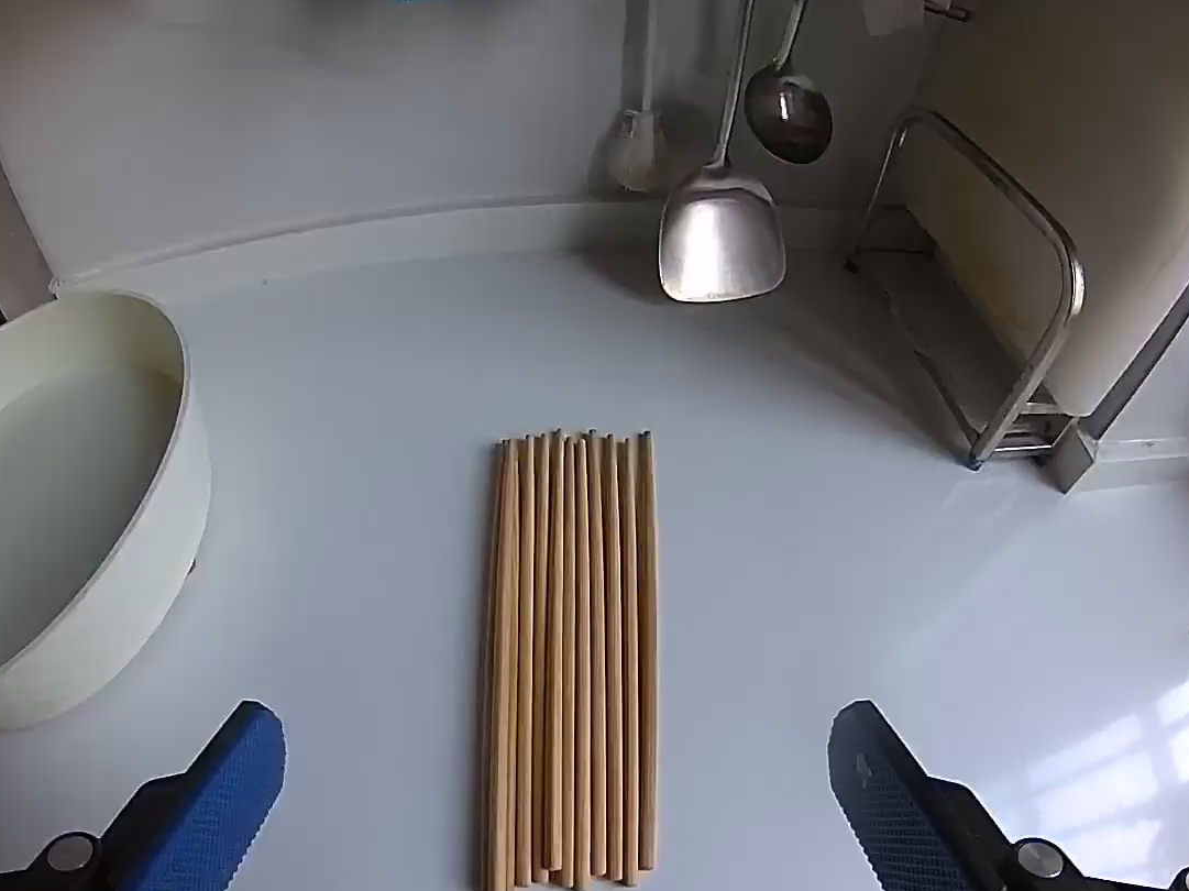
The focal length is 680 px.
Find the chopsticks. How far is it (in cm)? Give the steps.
Position in the image: (571, 656)
Endpoints: (481, 669), (657, 672)
Span in pixels = sqrt((657 - 481)^2 + (672 - 669)^2) = 176 px
Physical span ≈ 8.1 cm
Depth = focal length * physical span / span in pixels = 680 * 8.1 / 176 = 31.3 cm
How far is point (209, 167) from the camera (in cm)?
38.7
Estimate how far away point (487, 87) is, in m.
0.38
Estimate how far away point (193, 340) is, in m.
0.43
